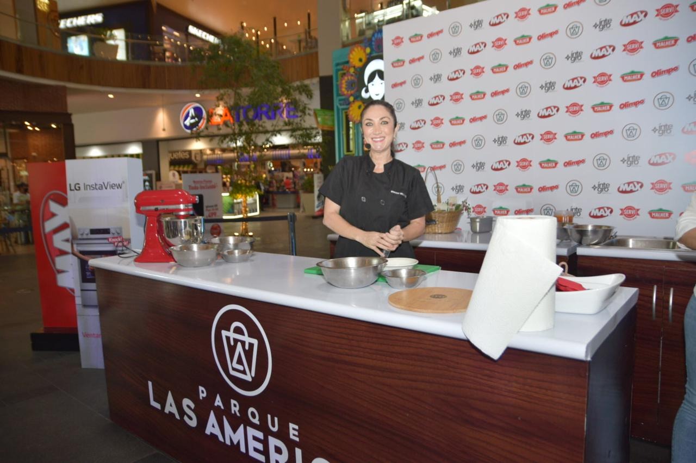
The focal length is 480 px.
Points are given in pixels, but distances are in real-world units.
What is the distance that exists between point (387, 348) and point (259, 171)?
10179mm

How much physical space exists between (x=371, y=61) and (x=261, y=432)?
16.3ft

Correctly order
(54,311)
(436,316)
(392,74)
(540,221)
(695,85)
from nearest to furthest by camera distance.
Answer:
1. (540,221)
2. (436,316)
3. (695,85)
4. (54,311)
5. (392,74)

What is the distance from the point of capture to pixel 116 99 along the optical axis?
16094 mm

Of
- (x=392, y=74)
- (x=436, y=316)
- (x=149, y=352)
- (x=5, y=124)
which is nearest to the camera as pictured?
(x=436, y=316)

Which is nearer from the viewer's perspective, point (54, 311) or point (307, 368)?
point (307, 368)

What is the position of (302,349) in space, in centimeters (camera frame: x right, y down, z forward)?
(-18, 45, 183)

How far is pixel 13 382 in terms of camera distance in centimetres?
364

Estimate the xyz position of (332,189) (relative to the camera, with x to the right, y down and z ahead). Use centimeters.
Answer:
(-9, -24, 267)

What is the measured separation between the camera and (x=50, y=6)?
41.1 ft

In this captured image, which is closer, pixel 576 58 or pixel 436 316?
pixel 436 316

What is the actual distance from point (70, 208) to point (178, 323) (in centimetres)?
206

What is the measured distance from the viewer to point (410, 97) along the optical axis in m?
5.02

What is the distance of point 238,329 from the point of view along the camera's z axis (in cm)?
206

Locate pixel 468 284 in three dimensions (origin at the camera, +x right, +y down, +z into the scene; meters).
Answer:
(0.50, 0.22, 1.96)

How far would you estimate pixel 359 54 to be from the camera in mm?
6270

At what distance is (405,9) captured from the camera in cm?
700

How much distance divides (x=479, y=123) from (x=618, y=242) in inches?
69.2

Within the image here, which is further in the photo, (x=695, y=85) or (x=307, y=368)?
(x=695, y=85)

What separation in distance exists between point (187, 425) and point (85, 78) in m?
13.7

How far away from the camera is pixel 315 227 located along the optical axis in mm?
13008

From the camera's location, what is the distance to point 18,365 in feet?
13.0

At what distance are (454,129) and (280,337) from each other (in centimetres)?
342
